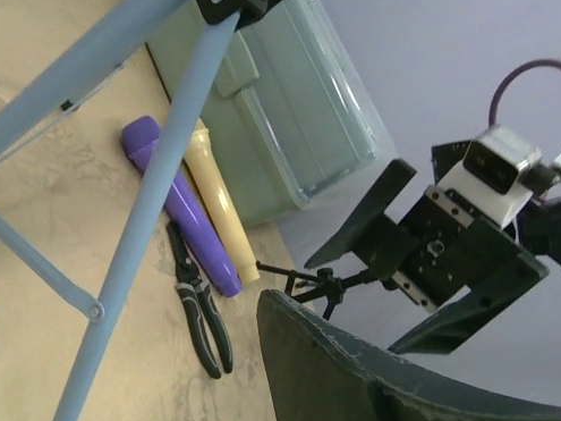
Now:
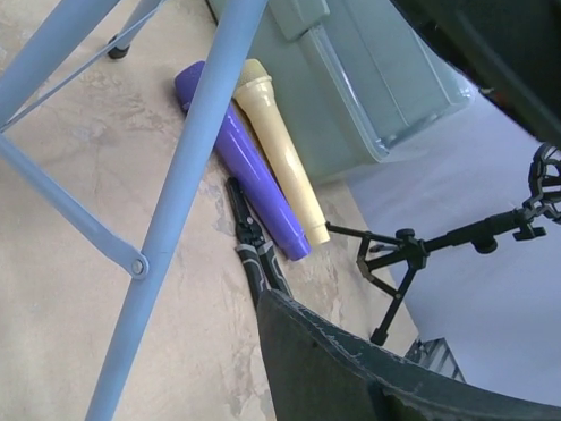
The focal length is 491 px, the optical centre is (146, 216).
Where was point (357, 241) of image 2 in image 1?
[284, 278]
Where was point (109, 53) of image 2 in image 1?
[62, 107]
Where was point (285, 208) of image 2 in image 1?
[219, 249]
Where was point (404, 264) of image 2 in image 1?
[324, 300]
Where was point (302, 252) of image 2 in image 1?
[234, 289]
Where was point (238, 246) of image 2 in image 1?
[178, 285]
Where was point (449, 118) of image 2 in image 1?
[359, 172]
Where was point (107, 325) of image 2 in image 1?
[59, 361]
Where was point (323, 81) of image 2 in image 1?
[253, 135]
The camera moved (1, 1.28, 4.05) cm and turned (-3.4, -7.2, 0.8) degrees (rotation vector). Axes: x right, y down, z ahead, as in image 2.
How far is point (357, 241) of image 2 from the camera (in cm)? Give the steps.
Match in image 1: (284, 278)
Lens distortion: small
Without the rotation = (284, 278) rotated by (3.4, 7.2, -0.8) degrees = (353, 248)
Parallax in y = 248 − 241 = 7 px, too small to triangulate
Estimated depth ≈ 68.3 cm
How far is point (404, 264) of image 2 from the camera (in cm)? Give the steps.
Match in image 1: (324, 300)
Lens distortion: small
Without the rotation = (324, 300) rotated by (3.4, 7.2, -0.8) degrees = (397, 271)
Parallax in x = 397 − 404 = -7 px, too small to triangulate
Estimated depth ≈ 63.0 cm
